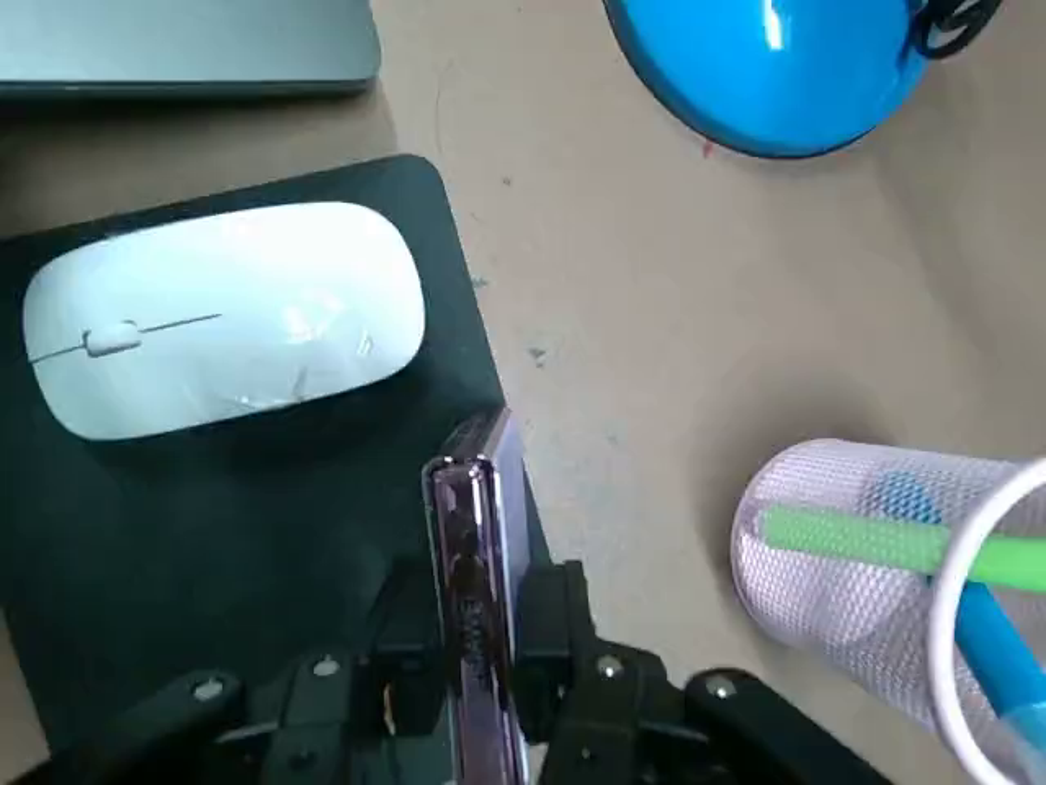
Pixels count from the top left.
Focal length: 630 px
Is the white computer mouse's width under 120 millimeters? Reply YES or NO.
YES
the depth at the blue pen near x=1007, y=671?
168 millimeters
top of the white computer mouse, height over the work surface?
27 millimeters
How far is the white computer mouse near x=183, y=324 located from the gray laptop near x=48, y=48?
69 millimeters
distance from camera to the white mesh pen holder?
165 millimeters
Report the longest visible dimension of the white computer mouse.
111 millimeters
